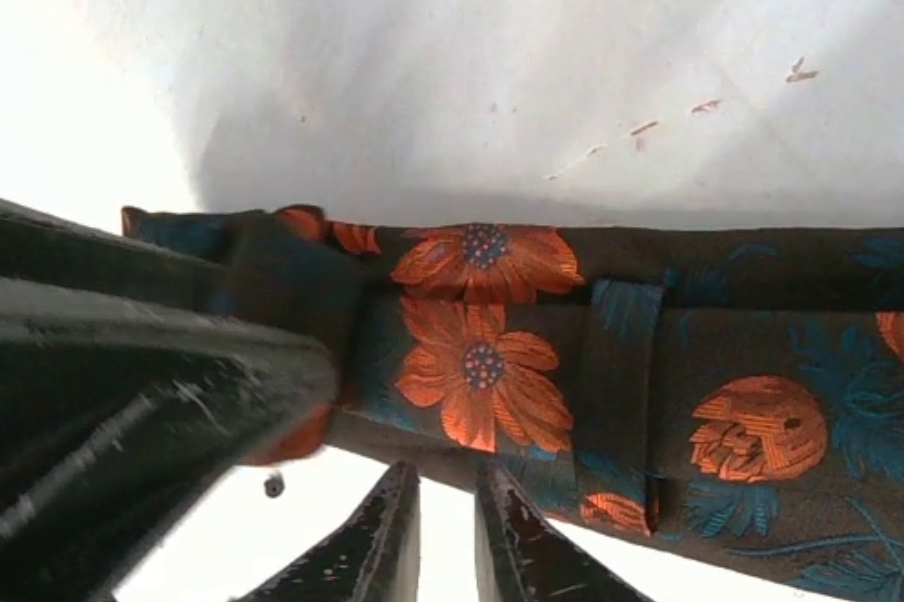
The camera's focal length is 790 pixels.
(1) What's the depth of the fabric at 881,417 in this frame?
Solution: 12.2 centimetres
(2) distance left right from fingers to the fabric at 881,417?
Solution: right by 6.9 centimetres
